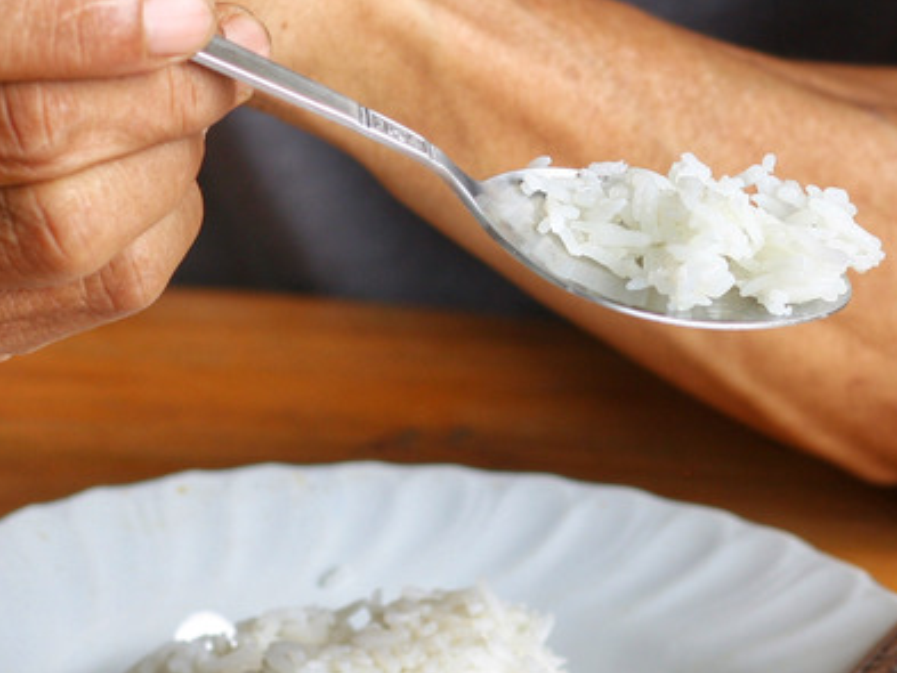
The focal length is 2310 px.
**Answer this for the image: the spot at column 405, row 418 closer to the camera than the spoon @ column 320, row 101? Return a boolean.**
False

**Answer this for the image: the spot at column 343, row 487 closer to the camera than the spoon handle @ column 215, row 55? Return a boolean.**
False

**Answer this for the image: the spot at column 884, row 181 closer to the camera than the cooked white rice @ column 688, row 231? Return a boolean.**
False

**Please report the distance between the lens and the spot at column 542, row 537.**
Its depth is about 49.1 cm.

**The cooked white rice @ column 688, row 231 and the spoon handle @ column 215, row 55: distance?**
My estimate is 9.5 cm.

